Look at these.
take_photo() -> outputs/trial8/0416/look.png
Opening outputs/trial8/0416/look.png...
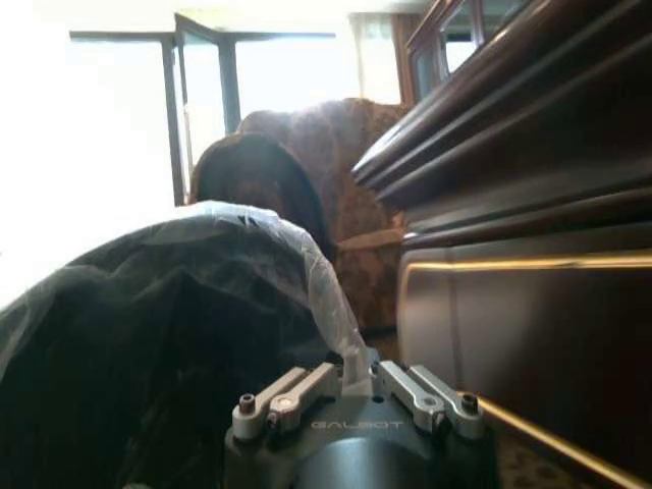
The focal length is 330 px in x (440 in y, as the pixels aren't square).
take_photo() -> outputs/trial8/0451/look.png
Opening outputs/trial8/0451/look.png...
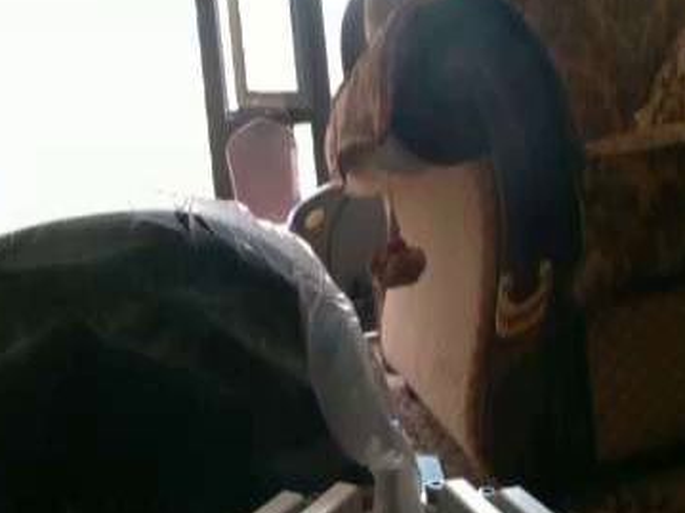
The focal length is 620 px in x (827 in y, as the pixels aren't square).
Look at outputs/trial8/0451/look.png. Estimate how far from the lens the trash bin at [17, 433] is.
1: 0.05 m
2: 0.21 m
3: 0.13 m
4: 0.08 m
2
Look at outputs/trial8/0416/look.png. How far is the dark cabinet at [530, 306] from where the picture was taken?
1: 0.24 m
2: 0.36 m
1
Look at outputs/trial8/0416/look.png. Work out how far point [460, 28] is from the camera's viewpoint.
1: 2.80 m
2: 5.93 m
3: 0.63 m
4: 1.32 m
1
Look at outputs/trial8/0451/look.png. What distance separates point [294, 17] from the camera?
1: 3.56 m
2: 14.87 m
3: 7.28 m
1
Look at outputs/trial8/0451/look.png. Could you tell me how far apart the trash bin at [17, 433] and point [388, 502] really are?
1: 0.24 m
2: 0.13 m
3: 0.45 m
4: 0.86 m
2
